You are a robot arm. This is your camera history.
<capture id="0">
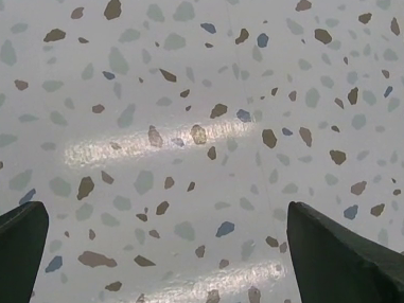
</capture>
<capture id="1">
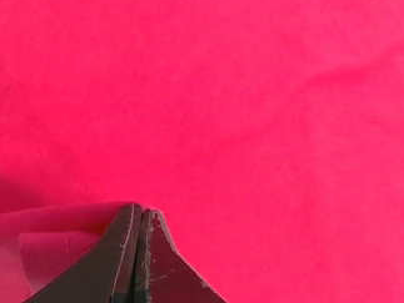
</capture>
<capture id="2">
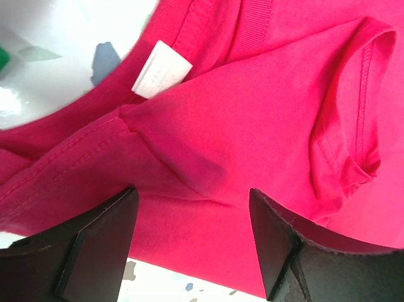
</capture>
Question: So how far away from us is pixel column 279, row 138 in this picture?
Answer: ~171 mm.

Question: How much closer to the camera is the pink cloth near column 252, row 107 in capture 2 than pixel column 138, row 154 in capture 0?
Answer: 208 mm.

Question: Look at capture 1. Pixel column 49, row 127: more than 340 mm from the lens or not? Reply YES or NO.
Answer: NO.

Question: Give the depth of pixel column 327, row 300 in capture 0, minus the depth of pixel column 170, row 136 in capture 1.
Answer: -177 mm.

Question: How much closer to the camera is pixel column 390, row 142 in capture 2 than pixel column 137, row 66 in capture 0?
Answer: 119 mm.

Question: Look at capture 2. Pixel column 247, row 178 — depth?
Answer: ~171 mm.

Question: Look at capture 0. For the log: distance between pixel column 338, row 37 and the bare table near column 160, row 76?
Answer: ~202 mm.

